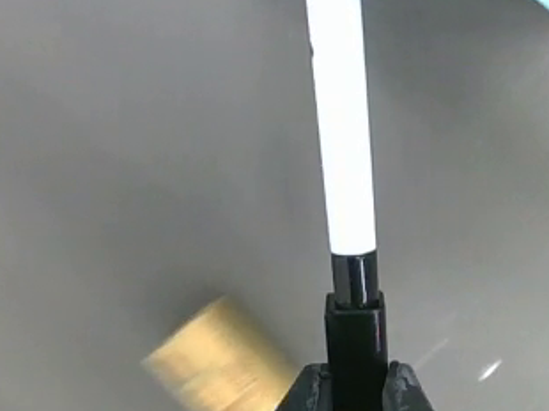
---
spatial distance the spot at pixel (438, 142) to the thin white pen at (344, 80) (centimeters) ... 5.2
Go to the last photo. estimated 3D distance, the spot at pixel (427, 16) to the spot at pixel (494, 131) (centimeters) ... 3.1
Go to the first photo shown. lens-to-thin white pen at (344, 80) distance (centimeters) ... 12.4
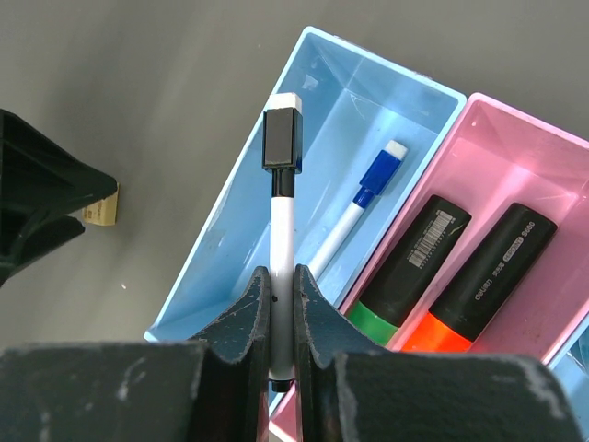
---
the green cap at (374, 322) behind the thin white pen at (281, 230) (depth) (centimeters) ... 6.8
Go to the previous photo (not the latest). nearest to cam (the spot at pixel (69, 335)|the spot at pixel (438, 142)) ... spot at pixel (438, 142)
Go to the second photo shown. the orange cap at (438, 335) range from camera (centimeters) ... 19.2
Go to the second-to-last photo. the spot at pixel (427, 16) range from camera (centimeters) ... 16.2
